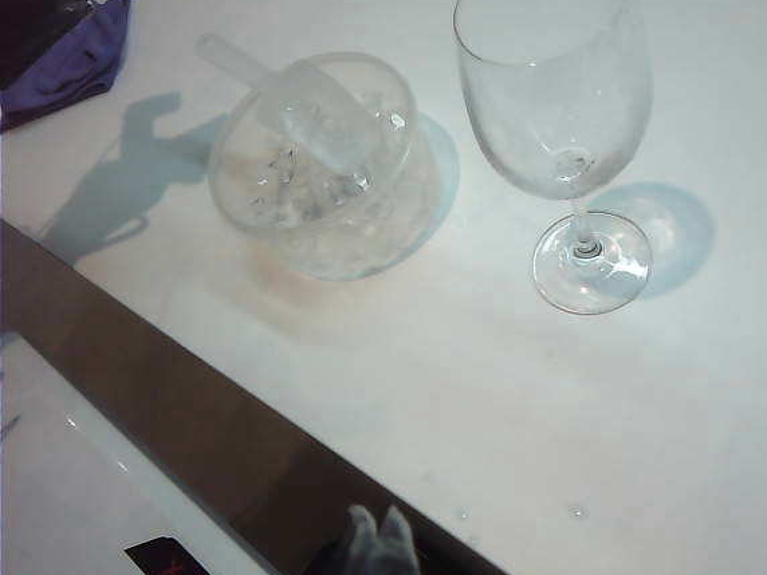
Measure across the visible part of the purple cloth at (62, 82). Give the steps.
Actual span ≈ 16.4 cm
Edge pixels: (17, 125), (126, 25)
Span in pixels = √((126 - 17)² + (125 - 25)²) = 148 px
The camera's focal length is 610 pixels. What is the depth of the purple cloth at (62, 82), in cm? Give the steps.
Depth = focal length · actual span / span in pixels = 610 · 16.4 / 148 = 67.6 cm
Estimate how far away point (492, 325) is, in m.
0.39
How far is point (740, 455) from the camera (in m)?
0.31
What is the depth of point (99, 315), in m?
0.51
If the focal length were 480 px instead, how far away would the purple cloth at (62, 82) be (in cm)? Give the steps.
Depth = focal length · actual span / span in pixels = 480 · 16.4 / 148 = 53.2 cm
